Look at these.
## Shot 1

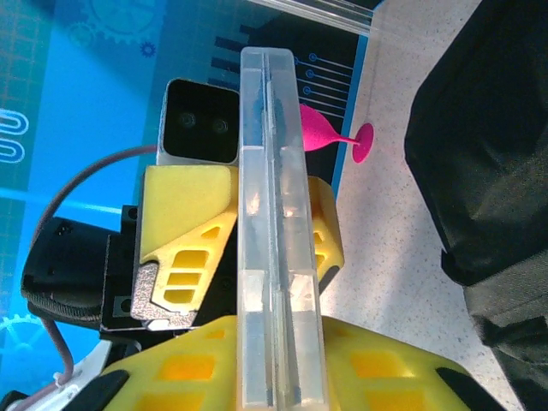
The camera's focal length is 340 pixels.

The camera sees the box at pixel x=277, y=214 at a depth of 7.6 cm.
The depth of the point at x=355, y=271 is 55.8 cm.
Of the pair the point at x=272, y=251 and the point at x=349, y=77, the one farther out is the point at x=349, y=77.
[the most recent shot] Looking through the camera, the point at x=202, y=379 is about 6.0 cm away.
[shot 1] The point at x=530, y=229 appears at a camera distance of 20.5 cm.
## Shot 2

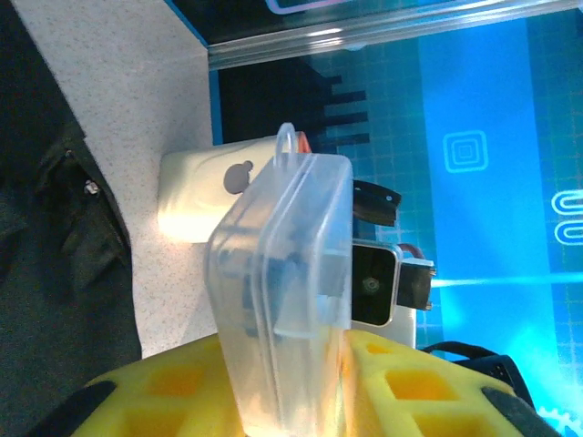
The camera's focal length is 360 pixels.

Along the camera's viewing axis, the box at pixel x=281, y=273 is 5.3 cm out.
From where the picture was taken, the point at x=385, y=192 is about 50.4 cm away.
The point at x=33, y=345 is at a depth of 22.6 cm.
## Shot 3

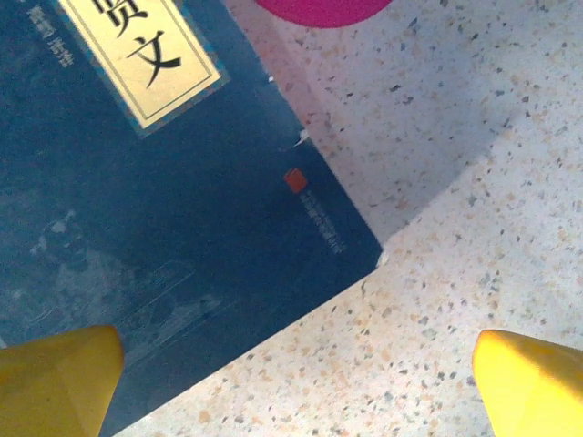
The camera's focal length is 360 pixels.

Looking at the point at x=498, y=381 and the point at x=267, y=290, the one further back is the point at x=267, y=290.
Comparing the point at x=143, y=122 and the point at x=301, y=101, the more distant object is the point at x=301, y=101.
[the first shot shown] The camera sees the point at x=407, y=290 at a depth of 42.0 cm.
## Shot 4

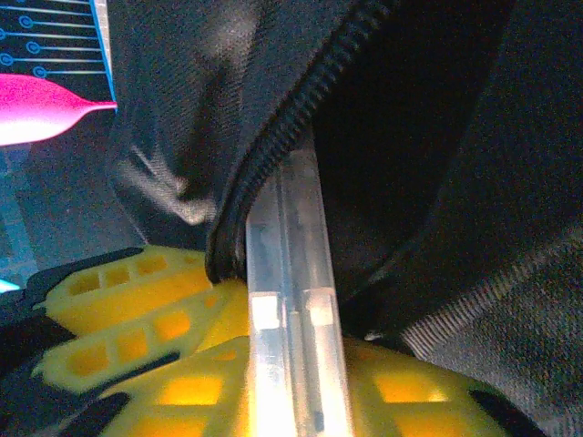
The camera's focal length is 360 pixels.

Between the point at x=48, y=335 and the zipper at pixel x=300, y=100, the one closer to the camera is the zipper at pixel x=300, y=100.
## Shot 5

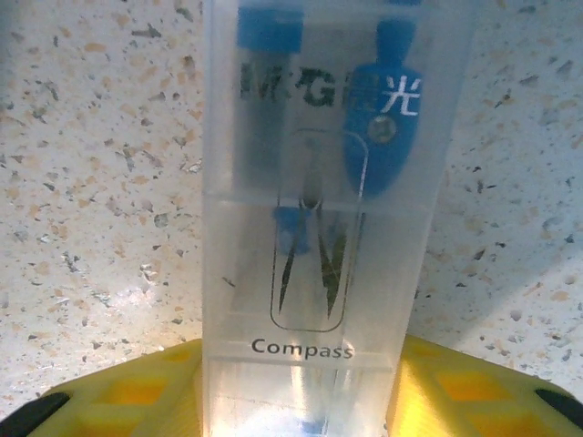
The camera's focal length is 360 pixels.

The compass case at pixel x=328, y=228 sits 6.7 cm from the camera.
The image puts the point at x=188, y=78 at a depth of 7.0 cm.
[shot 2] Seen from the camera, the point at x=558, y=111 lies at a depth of 62.5 cm.
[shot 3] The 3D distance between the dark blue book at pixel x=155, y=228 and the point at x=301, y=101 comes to 6.9 cm.
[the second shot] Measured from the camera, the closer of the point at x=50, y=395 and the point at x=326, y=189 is the point at x=326, y=189.
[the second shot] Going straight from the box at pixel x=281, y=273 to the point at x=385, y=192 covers 47.2 cm.
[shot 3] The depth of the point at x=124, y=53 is 11.1 cm.
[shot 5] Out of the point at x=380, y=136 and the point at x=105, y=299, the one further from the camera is the point at x=105, y=299.
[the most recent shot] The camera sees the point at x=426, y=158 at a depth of 6.5 cm.
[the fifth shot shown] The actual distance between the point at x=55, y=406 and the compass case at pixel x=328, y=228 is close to 5.6 cm.
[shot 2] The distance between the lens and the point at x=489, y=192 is 64.7 cm.
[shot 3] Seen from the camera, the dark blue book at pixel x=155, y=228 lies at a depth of 11.1 cm.
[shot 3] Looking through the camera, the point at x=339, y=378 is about 13.1 cm away.
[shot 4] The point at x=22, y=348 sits 11.2 cm from the camera.
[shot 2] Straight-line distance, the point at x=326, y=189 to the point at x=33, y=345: 24.8 cm.
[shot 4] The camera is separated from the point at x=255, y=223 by 7.7 cm.
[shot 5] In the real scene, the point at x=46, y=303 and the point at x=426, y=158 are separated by 9.5 cm, point to point.
